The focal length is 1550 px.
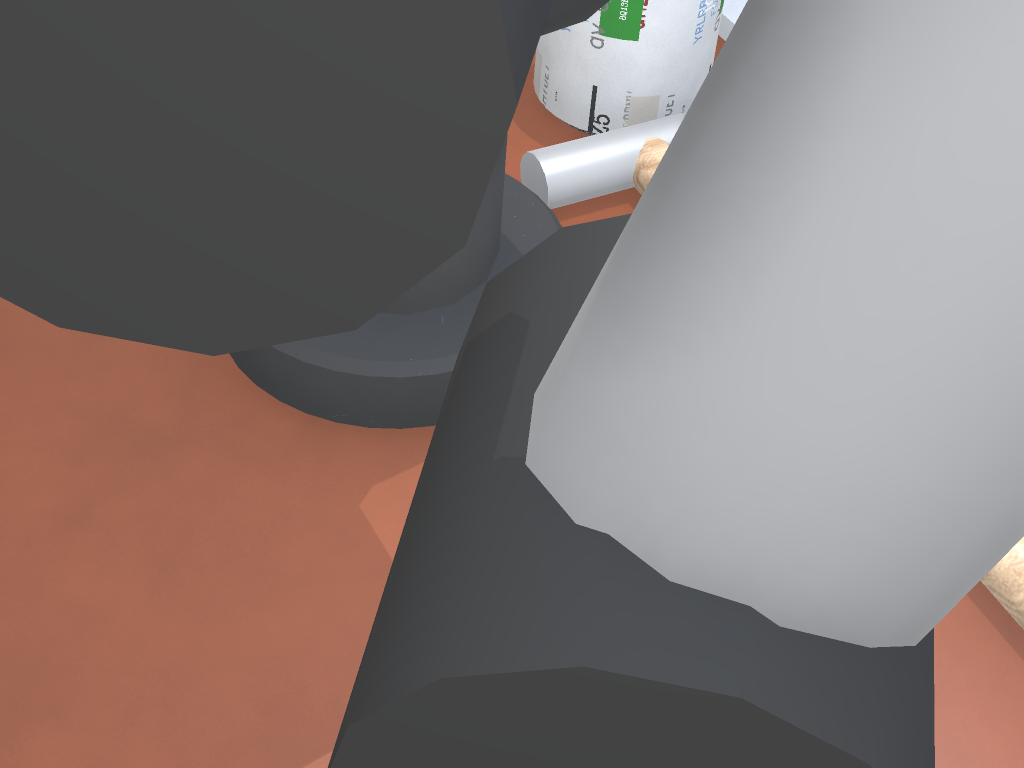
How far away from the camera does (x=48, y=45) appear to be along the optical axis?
0.19 meters

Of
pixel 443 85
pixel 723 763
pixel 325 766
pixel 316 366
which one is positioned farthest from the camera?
pixel 316 366

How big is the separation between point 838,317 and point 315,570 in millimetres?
363

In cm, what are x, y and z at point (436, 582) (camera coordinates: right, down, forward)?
(-1.3, 3.3, 25.7)

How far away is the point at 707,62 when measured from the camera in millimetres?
717

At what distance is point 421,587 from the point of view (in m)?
0.26

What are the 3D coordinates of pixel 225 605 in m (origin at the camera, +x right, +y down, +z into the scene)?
(-0.097, 0.075, 0.524)

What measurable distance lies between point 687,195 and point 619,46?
1.595ft

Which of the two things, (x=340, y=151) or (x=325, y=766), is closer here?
(x=340, y=151)

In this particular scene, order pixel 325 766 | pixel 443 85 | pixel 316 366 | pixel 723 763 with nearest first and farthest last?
pixel 443 85
pixel 723 763
pixel 325 766
pixel 316 366

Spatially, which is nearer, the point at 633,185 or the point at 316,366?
the point at 316,366

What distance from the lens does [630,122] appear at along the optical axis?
0.72m

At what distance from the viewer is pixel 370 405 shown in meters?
0.57

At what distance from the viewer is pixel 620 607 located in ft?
0.77

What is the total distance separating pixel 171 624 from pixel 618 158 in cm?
29.1

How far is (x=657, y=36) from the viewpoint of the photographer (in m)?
0.69

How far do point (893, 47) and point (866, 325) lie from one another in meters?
0.04

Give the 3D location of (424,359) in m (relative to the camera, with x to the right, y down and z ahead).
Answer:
(-0.032, -0.009, 0.565)

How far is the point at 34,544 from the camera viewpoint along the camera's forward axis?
1.765ft

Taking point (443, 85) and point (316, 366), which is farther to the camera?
point (316, 366)

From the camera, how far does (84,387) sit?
59.3 cm

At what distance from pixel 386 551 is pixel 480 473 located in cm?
28.1

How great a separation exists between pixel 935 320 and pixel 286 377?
40.8 cm
